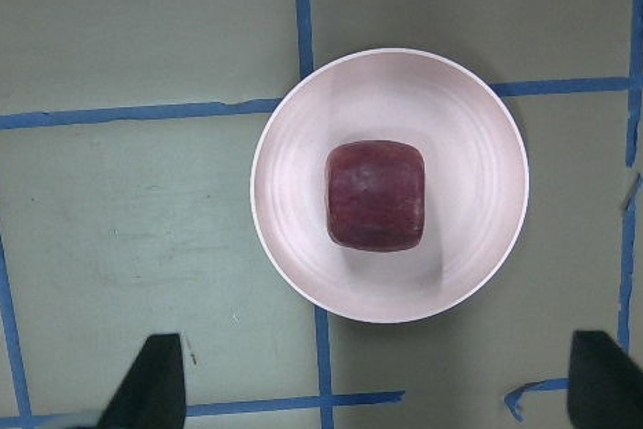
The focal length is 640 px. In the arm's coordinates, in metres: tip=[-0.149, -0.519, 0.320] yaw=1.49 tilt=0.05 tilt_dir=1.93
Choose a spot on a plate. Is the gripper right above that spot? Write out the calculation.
Plate: at (291, 244)
Spot straight below the gripper: (336, 182)
Offset right in the picture ~ -0.032 m
Offset up in the picture ~ -0.055 m
Picture right, in the arm's axes = (cos(yaw), sin(yaw)) = (cos(1.49), sin(1.49)) = (0.081, 0.997)
Picture up, in the arm's axes = (-sin(yaw), cos(yaw)) = (-0.997, 0.081)
Move = offset right * picture right + offset up * picture up = -0.032 * (0.081, 0.997) + (-0.055) * (-0.997, 0.081) = (0.052, -0.036) m
Goal = tip + move = (-0.149, -0.519) + (0.052, -0.036) = (-0.097, -0.555) m
Distance to move = sqrt(0.052**2 + (-0.036)**2) = 0.063 m
Lined up (within 0.02 m)? 0.063 >= 0.02, so no
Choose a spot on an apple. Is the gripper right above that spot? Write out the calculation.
Apple: at (375, 194)
Spot straight below the gripper: (336, 182)
Offset right in the picture ~ 0.024 m
Offset up in the picture ~ -0.007 m
Picture right, in the arm's axes = (cos(yaw), sin(yaw)) = (cos(1.49), sin(1.49)) = (0.081, 0.997)
Picture up, in the arm's axes = (-sin(yaw), cos(yaw)) = (-0.997, 0.081)
Move = offset right * picture right + offset up * picture up = 0.024 * (0.081, 0.997) + (-0.007) * (-0.997, 0.081) = (0.009, 0.023) m
Goal = tip + move = (-0.149, -0.519) + (0.009, 0.023) = (-0.140, -0.496) m
Distance to move = sqrt(0.009**2 + 0.023**2) = 0.025 m
Lined up (within 0.02 m)? 0.025 >= 0.02, so no
